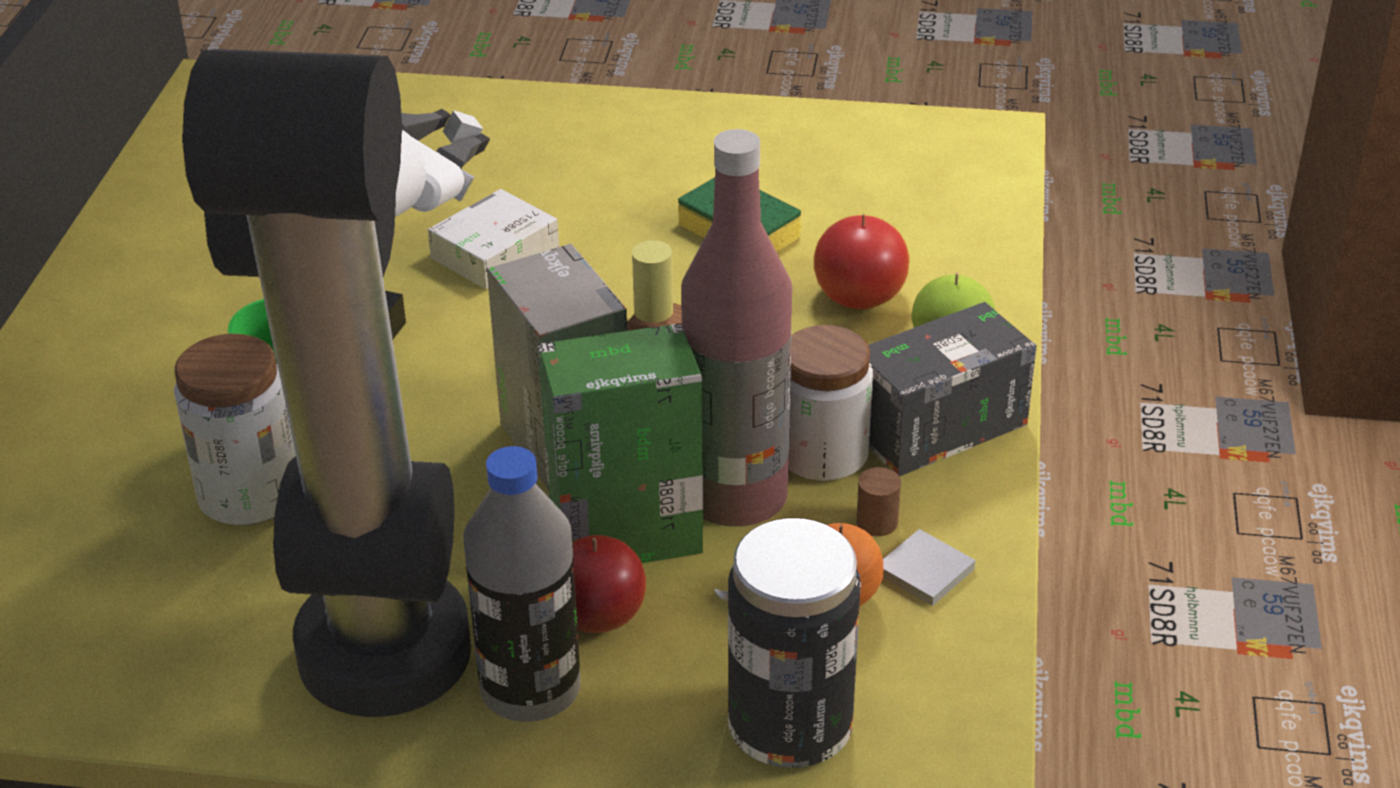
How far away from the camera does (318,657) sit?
1343 millimetres

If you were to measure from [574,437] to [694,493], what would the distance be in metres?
0.10

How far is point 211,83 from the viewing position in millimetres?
1077

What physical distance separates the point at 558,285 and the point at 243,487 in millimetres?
266

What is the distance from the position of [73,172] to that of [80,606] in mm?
516

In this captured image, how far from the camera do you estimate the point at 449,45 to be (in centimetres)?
330.0

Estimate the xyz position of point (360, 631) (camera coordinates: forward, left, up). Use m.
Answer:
(1.330, 0.219, -0.153)

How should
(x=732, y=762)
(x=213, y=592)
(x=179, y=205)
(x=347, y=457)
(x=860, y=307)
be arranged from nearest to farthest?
(x=347, y=457)
(x=732, y=762)
(x=213, y=592)
(x=860, y=307)
(x=179, y=205)

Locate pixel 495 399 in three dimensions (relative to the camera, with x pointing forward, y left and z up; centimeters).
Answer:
(160.9, 16.0, -0.4)

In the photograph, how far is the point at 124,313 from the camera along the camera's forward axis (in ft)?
5.58

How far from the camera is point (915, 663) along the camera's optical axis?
138.3 centimetres

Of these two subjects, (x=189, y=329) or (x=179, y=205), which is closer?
(x=189, y=329)

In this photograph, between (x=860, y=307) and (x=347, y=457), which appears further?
(x=860, y=307)

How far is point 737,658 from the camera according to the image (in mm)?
1272

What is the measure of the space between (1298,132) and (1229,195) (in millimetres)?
218

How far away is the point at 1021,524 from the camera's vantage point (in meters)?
1.49

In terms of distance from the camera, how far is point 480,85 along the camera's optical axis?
198.9 centimetres

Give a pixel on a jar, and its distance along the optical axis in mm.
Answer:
(233, 426), 1433 mm
